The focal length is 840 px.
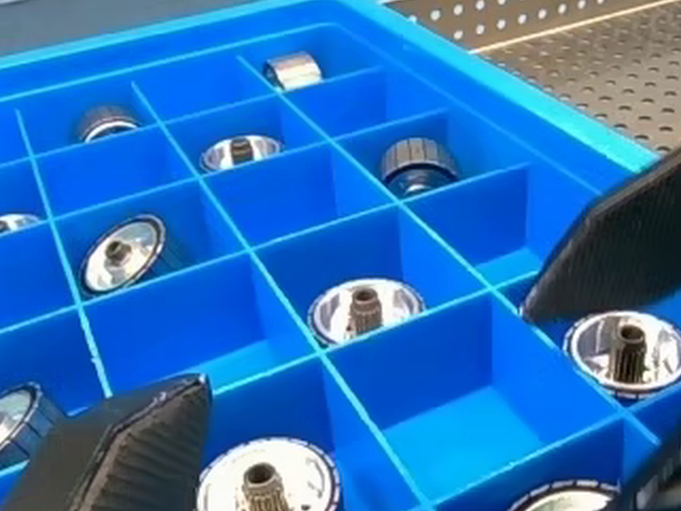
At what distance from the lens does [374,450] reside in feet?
0.651

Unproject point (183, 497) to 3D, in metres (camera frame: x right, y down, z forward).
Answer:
(-0.017, 0.027, 0.094)

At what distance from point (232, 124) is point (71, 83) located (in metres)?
0.072

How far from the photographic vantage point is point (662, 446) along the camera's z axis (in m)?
0.123

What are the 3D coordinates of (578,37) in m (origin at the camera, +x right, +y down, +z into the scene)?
(0.163, -0.149, 0.564)

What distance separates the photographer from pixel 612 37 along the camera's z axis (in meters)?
0.552

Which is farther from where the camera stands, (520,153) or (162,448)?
(520,153)

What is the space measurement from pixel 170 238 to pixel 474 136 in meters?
0.113

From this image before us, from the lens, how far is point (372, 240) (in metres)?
0.269

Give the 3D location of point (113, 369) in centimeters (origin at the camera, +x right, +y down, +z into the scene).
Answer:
(-6.6, 3.4, 24.8)

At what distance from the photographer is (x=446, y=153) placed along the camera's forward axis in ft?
1.018

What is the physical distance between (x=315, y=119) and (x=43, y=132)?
0.366 feet

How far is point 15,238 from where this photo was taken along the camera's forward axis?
0.874 ft

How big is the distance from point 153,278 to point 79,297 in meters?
0.025

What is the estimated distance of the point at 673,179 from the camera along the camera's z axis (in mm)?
171

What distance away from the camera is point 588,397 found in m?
0.197

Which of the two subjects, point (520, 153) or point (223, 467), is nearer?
point (223, 467)

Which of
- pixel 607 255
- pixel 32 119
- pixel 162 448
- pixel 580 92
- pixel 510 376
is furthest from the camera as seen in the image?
pixel 580 92

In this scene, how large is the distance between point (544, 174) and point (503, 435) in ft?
0.289

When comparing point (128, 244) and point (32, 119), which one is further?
point (32, 119)

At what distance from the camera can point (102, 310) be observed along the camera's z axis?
0.242m

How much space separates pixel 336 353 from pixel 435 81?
0.461 ft

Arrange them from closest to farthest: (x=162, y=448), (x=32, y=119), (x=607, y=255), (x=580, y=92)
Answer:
(x=162, y=448) → (x=607, y=255) → (x=32, y=119) → (x=580, y=92)
